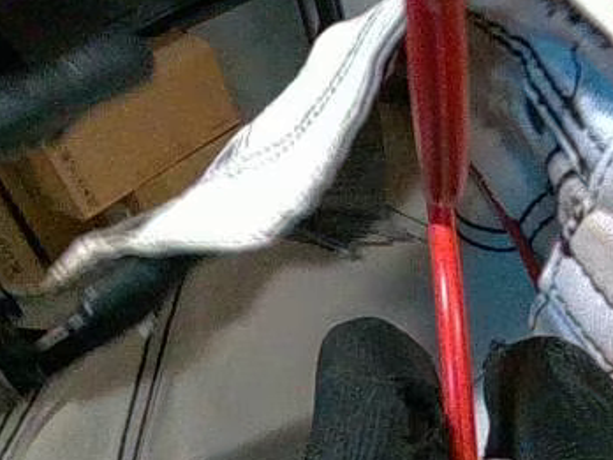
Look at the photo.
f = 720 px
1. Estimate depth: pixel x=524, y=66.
11.1cm, roughly.
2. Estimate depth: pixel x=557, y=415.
6.7cm, roughly.
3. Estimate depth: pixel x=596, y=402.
6.8cm, roughly.
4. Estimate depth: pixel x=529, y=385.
7.3cm, roughly.
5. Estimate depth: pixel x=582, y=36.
9.9cm, roughly.
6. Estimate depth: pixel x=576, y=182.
10.7cm, roughly.
